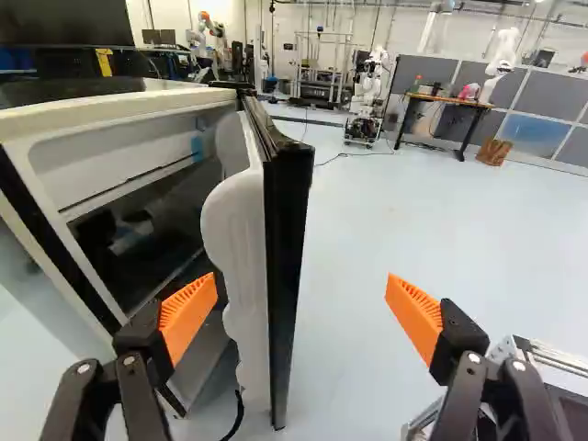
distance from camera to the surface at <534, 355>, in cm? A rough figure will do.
31 cm

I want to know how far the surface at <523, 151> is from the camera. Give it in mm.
3215 mm

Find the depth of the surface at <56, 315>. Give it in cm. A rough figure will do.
40 cm

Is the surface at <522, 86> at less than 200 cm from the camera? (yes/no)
No

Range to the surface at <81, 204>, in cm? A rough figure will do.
34 cm

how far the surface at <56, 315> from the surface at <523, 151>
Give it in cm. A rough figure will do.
489 cm

